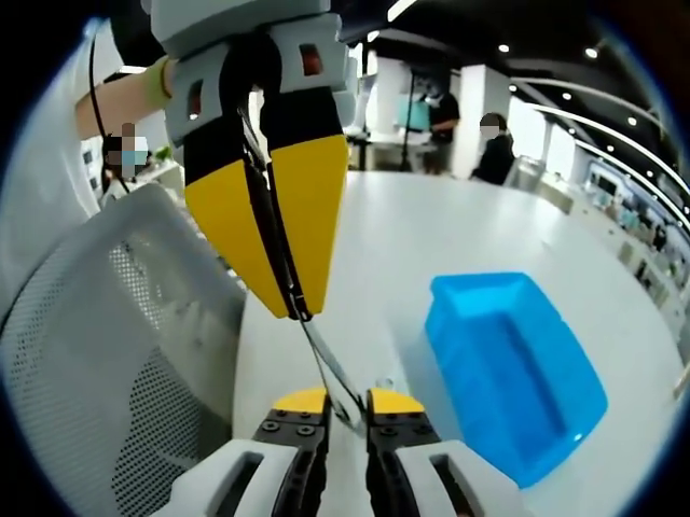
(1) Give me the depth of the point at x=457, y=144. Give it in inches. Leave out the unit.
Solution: 126.6
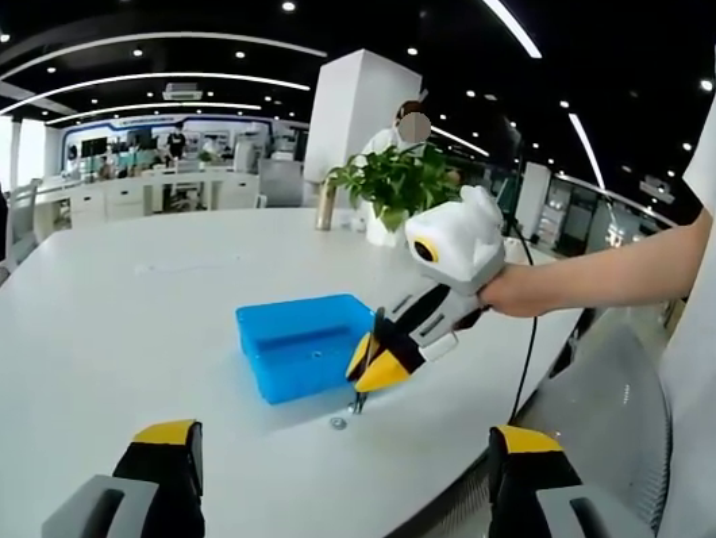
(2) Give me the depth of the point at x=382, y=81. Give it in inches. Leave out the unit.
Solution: 107.1
